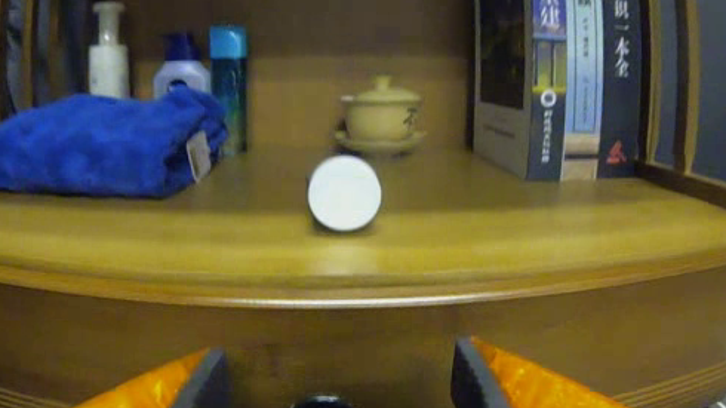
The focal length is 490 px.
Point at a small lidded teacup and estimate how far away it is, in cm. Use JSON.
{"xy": [381, 112], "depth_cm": 54.8}
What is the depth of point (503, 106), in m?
0.505
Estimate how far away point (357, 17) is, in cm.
62.4
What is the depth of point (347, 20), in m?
0.625
